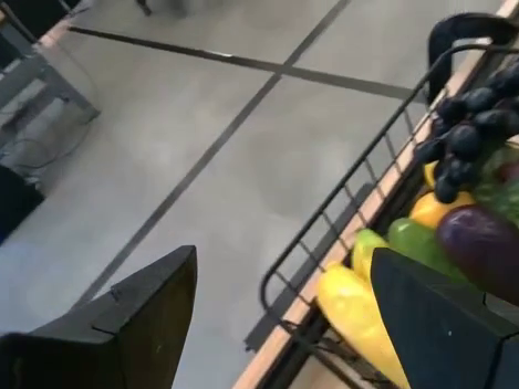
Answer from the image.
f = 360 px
Q: The banana at (356,315), left of the hand or right of it?
a) right
b) left
A: a
Q: What depth does the camera see the banana at (356,315) at?
a) 14.9 inches
b) 8.3 inches
A: b
Q: Side of the eggplant at (511,249) with respect to the end effector: left or right?
a) left
b) right
A: b
Q: Along the line the hand is pointing, how far ahead of the fingertips does the eggplant at (511,249) lie?
a) 3.1 inches
b) 5.7 inches
c) 1.7 inches
d) 0.9 inches
A: a
